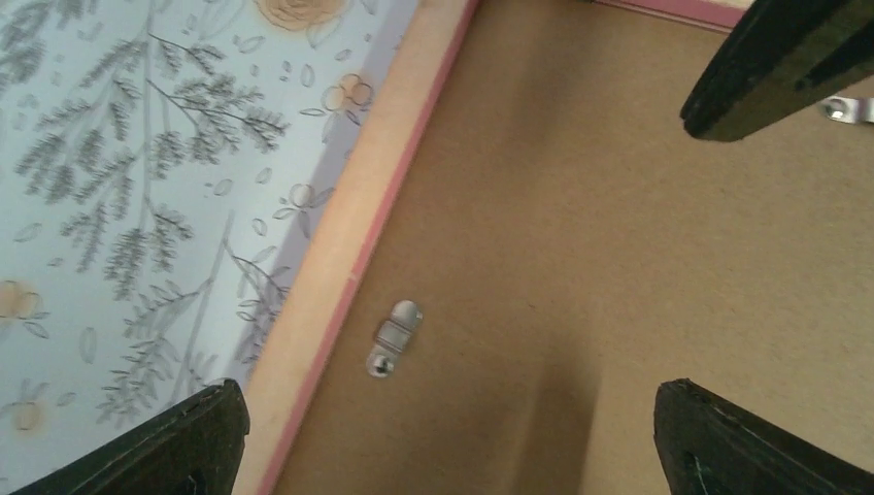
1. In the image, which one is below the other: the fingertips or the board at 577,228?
The fingertips
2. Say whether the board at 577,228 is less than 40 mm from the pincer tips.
No
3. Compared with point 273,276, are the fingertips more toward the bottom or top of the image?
Bottom
